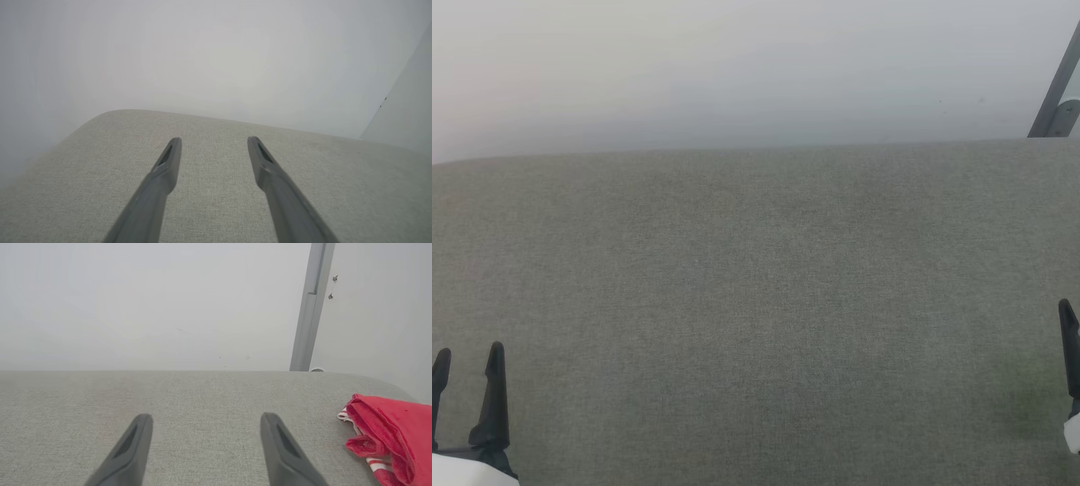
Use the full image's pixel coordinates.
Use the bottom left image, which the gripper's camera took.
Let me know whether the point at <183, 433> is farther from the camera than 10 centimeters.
yes
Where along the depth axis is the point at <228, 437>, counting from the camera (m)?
approximately 0.294 meters
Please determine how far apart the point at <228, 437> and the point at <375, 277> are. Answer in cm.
approximately 57.1 centimeters
